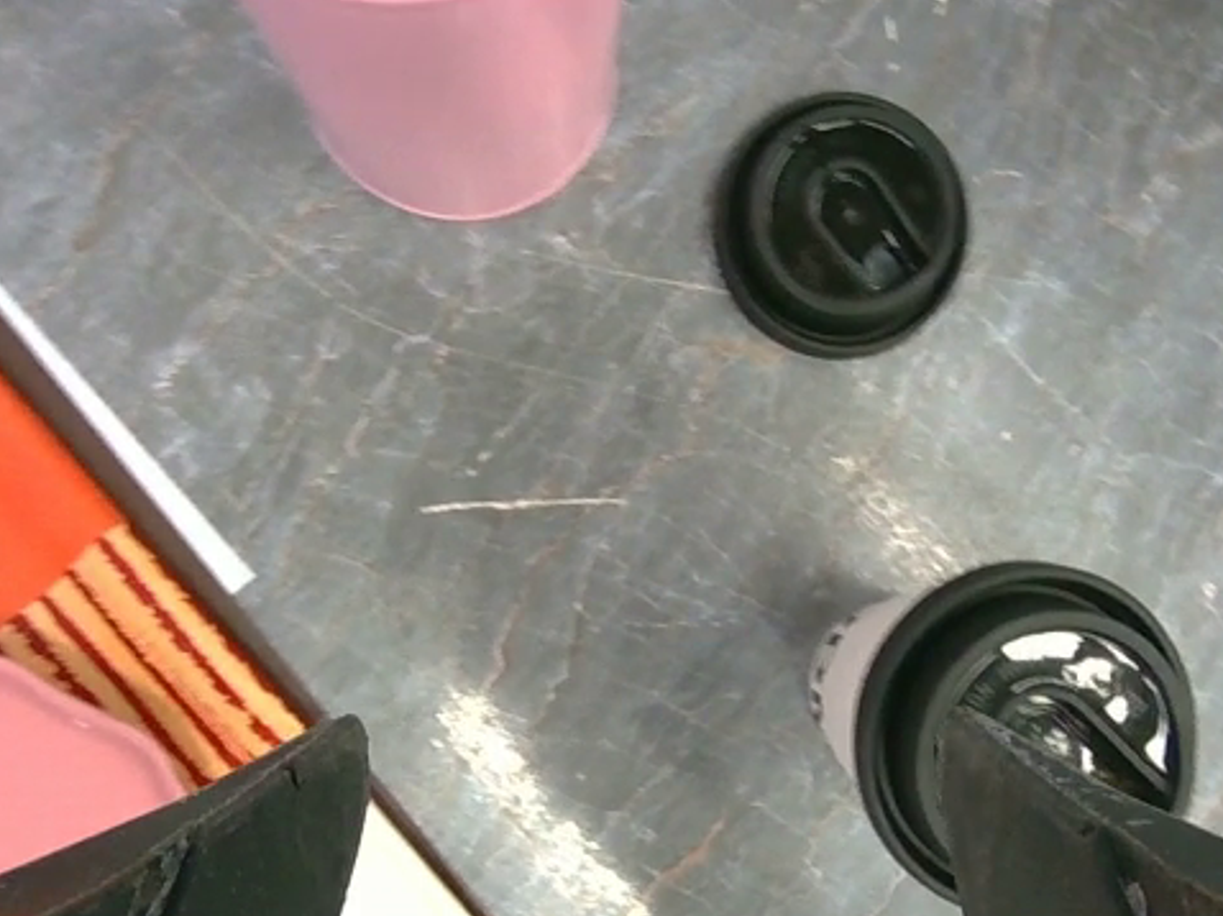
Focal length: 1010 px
Query: I'm about to grab the black lid at pixel (843, 198). How wide is it, in m? Return JSON.
Result: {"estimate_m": 0.085}
Query: At what distance from the camera does the black lid at pixel (843, 198) appear, in m? Return JSON.
Result: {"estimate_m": 0.332}
